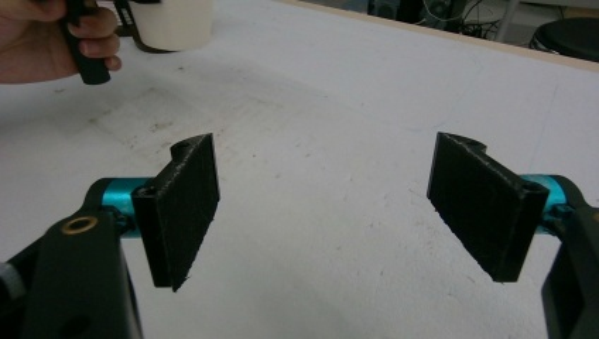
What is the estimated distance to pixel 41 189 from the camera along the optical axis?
242 mm

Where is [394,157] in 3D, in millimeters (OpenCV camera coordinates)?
(77, -9, 246)

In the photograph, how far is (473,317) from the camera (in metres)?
0.160

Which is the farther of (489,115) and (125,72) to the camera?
(125,72)

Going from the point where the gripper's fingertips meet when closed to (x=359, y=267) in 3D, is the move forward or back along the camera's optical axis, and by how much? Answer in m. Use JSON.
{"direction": "forward", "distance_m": 0.070}

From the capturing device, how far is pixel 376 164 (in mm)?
242

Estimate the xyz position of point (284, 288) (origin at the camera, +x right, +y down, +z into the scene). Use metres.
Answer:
(-0.008, 0.069, 0.176)

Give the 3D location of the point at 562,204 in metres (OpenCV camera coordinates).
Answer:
(0.066, 0.009, 0.077)

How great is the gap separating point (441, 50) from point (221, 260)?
35.2cm

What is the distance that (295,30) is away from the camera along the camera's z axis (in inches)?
17.28

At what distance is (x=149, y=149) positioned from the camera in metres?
0.269

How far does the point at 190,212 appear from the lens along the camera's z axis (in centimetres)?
8.9

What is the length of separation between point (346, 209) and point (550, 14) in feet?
8.733

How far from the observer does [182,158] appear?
3.55 inches

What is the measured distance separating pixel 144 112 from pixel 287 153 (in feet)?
0.537

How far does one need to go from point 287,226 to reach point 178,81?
0.795 feet

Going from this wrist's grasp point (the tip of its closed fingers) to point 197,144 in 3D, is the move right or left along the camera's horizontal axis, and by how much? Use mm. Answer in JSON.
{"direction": "left", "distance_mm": 42}

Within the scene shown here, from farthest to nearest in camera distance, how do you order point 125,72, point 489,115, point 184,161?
point 125,72 → point 489,115 → point 184,161

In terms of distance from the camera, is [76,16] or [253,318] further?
[76,16]

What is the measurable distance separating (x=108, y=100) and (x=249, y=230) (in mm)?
243

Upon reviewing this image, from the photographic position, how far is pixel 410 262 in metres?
0.183

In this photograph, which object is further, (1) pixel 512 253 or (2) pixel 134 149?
(2) pixel 134 149

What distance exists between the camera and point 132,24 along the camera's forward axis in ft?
1.440

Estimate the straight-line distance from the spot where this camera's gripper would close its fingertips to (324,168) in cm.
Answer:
13.0

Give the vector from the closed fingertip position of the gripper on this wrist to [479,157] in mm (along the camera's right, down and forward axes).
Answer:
(43, -10, -25)

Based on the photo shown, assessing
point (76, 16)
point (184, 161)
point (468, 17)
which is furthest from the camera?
point (468, 17)

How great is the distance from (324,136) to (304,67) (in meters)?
0.128
